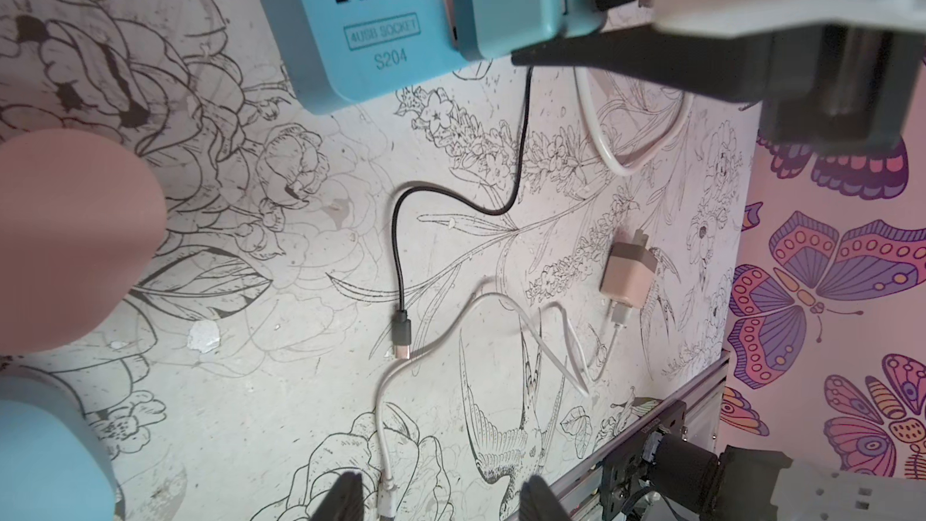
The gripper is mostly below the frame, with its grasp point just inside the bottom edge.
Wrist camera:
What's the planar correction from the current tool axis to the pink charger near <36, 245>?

You'd move 107 mm left and 48 mm up.

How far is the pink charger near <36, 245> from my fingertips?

Something like 122 mm.

